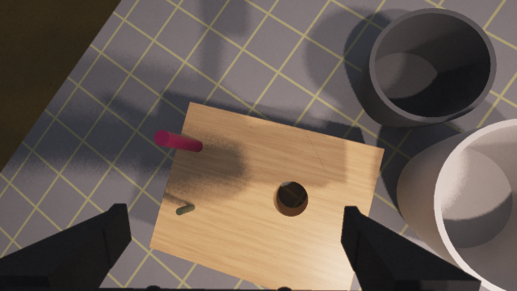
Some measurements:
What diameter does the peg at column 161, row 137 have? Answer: ~0.9 centimeters
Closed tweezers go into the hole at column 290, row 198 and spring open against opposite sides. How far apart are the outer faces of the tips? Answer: ~2.5 centimeters
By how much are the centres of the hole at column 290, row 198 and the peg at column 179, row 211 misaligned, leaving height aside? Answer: ~7.3 centimeters
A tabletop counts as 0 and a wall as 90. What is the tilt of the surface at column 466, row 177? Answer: ~0°
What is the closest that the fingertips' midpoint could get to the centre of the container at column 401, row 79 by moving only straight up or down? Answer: ~14.7 centimeters
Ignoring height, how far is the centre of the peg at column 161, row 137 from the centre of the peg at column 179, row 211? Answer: ~4.6 centimeters
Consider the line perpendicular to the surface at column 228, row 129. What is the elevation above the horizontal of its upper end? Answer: ~90°
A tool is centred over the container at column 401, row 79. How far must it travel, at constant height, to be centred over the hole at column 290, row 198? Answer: ~12.9 centimeters
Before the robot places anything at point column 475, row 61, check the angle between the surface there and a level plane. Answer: ~88°
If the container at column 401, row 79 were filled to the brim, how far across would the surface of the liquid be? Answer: ~7.0 centimeters
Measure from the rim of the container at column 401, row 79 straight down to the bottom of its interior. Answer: ~5.5 centimeters
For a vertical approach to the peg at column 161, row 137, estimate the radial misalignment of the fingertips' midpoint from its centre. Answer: ~6.4 centimeters
